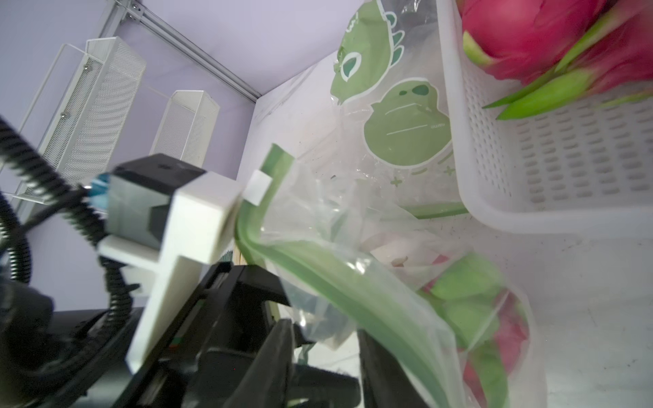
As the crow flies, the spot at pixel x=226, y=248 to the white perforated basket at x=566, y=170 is 0.317 m.
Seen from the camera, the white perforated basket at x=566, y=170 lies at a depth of 0.229 m.
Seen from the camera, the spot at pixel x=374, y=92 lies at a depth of 0.310 m.
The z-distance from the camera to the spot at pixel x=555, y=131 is 0.241 m.
